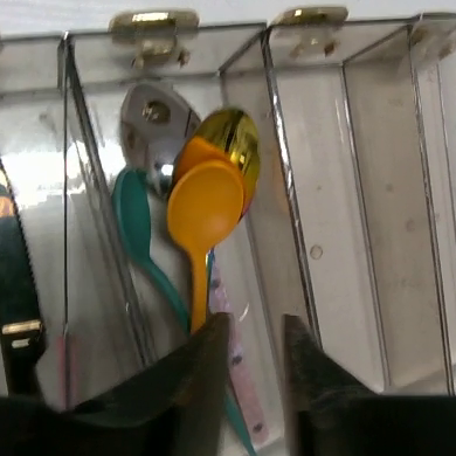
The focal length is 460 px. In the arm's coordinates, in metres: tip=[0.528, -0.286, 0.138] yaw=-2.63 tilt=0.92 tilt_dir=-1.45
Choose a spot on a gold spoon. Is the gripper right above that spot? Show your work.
Gold spoon: at (230, 142)
Spot straight below the gripper: (179, 296)
Error right in the image ≈ 0.016 m
Error up in the image ≈ 0.073 m
Image right, in the arm's axes = (cos(yaw), sin(yaw)) = (cos(-2.63), sin(-2.63)) = (-0.872, -0.490)
Image up, in the arm's axes = (-sin(yaw), cos(yaw)) = (0.490, -0.872)
Move = error right · image right + error up · image up = 0.016 · (-0.872, -0.490) + 0.073 · (0.490, -0.872) = (0.022, -0.071) m
New position = tip + move = (0.528, -0.286) + (0.022, -0.071) = (0.550, -0.357) m
Length of the move = √(0.022² + (-0.071)²) = 0.074 m
Lined up (within 0.02 m)? 0.074 ≥ 0.02, so no
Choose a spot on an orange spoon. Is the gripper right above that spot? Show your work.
Orange spoon: at (205, 216)
Spot straight below the gripper: (179, 296)
Error right in the image ≈ 0.009 m
Error up in the image ≈ 0.040 m
Image right, in the arm's axes = (cos(yaw), sin(yaw)) = (cos(-2.63), sin(-2.63)) = (-0.872, -0.490)
Image up, in the arm's axes = (-sin(yaw), cos(yaw)) = (0.490, -0.872)
Move = error right · image right + error up · image up = 0.009 · (-0.872, -0.490) + 0.040 · (0.490, -0.872) = (0.012, -0.039) m
New position = tip + move = (0.528, -0.286) + (0.012, -0.039) = (0.540, -0.325) m
Length of the move = √(0.012² + (-0.039)²) = 0.041 m
Lined up (within 0.02 m)? 0.041 ≥ 0.02, so no
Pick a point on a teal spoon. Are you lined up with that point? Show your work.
Teal spoon: at (142, 240)
Spot straight below the gripper: (179, 296)
Error right in the image ≈ -0.019 m
Error up in the image ≈ 0.028 m
Image right, in the arm's axes = (cos(yaw), sin(yaw)) = (cos(-2.63), sin(-2.63)) = (-0.872, -0.490)
Image up, in the arm's axes = (-sin(yaw), cos(yaw)) = (0.490, -0.872)
Move = error right · image right + error up · image up = -0.019 · (-0.872, -0.490) + 0.028 · (0.490, -0.872) = (0.030, -0.015) m
New position = tip + move = (0.528, -0.286) + (0.030, -0.015) = (0.558, -0.301) m
Length of the move = √(0.030² + (-0.015)²) = 0.034 m
Lined up (within 0.02 m)? 0.034 ≥ 0.02, so no
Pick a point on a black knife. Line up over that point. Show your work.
Black knife: at (0, 256)
Spot straight below the gripper: (179, 296)
Error right in the image ≈ -0.081 m
Error up in the image ≈ 0.020 m
Image right, in the arm's axes = (cos(yaw), sin(yaw)) = (cos(-2.63), sin(-2.63)) = (-0.872, -0.490)
Image up, in the arm's axes = (-sin(yaw), cos(yaw)) = (0.490, -0.872)
Move = error right · image right + error up · image up = -0.081 · (-0.872, -0.490) + 0.020 · (0.490, -0.872) = (0.080, 0.022) m
New position = tip + move = (0.528, -0.286) + (0.080, 0.022) = (0.608, -0.264) m
Length of the move = √(0.080² + 0.022²) = 0.083 m
Already lined up (within 0.02 m)? 0.083 ≥ 0.02, so no
